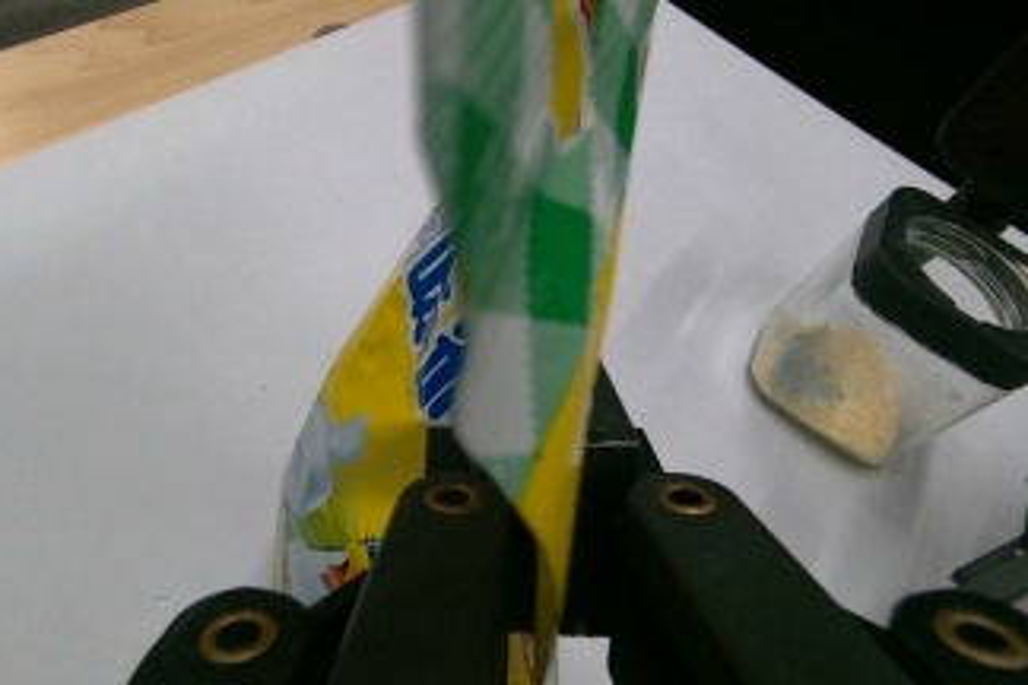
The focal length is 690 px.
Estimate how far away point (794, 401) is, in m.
0.290
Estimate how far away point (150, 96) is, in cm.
32.7
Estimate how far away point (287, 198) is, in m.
0.288
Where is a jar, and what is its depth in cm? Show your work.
Pixel: (896, 325)
Endpoints: (814, 435), (1010, 245)
Apparent size = sqrt((1010 - 814)**2 + (435 - 245)**2) = 273 px
Actual size ~ 10.5 cm
Depth = focal length * actual size / apparent size = 690 * 10.5 / 273 = 26.5 cm
